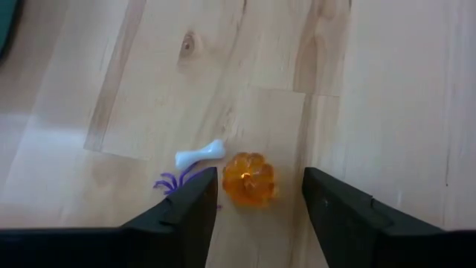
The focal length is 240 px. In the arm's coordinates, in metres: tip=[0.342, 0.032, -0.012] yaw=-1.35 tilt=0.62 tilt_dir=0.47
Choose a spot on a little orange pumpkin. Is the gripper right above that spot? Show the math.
Little orange pumpkin: at (248, 173)
Spot straight below the gripper: (262, 178)
Offset right in the image ≈ -0.005 m
Offset up in the image ≈ 0.002 m
Image right, in the arm's axes = (cos(yaw), sin(yaw)) = (cos(-1.35), sin(-1.35)) = (0.219, -0.976)
Image up, in the arm's axes = (-sin(yaw), cos(yaw)) = (0.976, 0.219)
Move = offset right × image right + offset up × image up = -0.005 × (0.219, -0.976) + 0.002 × (0.976, 0.219) = (0.001, 0.005) m
New position = tip + move = (0.342, 0.032) + (0.001, 0.005) = (0.343, 0.037) m
Length of the move = √(0.001² + 0.005²) = 0.005 m
Lined up (within 0.02 m)? 0.005 < 0.02, so yes
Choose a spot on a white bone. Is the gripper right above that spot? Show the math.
White bone: at (212, 152)
Spot straight below the gripper: (262, 178)
Offset right in the image ≈ -0.023 m
Offset up in the image ≈ 0.012 m
Image right, in the arm's axes = (cos(yaw), sin(yaw)) = (cos(-1.35), sin(-1.35)) = (0.219, -0.976)
Image up, in the arm's axes = (-sin(yaw), cos(yaw)) = (0.976, 0.219)
Move = offset right × image right + offset up × image up = -0.023 × (0.219, -0.976) + 0.012 × (0.976, 0.219) = (0.007, 0.025) m
New position = tip + move = (0.342, 0.032) + (0.007, 0.025) = (0.349, 0.057) m
Length of the move = √(0.007² + 0.025²) = 0.026 m
Lined up (within 0.02 m)? 0.026 ≥ 0.02, so no
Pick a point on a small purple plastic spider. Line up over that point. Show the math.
Small purple plastic spider: at (162, 182)
Spot straight below the gripper: (262, 178)
Offset right in the image ≈ -0.048 m
Offset up in the image ≈ -0.001 m
Image right, in the arm's axes = (cos(yaw), sin(yaw)) = (cos(-1.35), sin(-1.35)) = (0.219, -0.976)
Image up, in the arm's axes = (-sin(yaw), cos(yaw)) = (0.976, 0.219)
Move = offset right × image right + offset up × image up = -0.048 × (0.219, -0.976) + (-0.001) × (0.976, 0.219) = (-0.011, 0.047) m
New position = tip + move = (0.342, 0.032) + (-0.011, 0.047) = (0.331, 0.079) m
Length of the move = √((-0.011)² + 0.047²) = 0.048 m
Lined up to begin with (within 0.02 m)? 0.048 ≥ 0.02, so no
